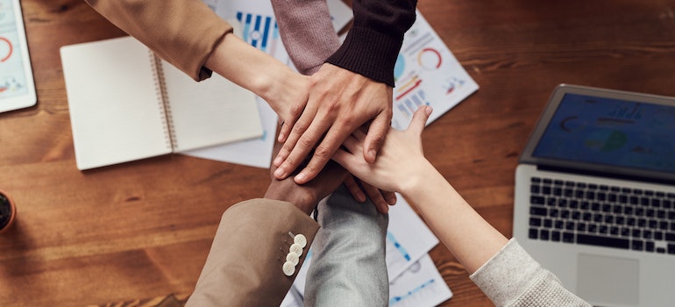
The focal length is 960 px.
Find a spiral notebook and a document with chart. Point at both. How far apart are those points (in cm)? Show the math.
Spiral notebook: pixel (146, 105), depth ~ 134.8 cm
Document with chart: pixel (427, 75), depth ~ 138.1 cm
Offset across the image ~ 40.0 cm
Depth offset = 138.1 - 134.8 = 3.3 cm
Total distance = sqrt(offset across the image**2 + depth offset**2) = sqrt(40.0**2 + 3.3**2) = 40.1 cm
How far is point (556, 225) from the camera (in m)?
1.30
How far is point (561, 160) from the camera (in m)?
1.30
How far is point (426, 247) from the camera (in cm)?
133.4
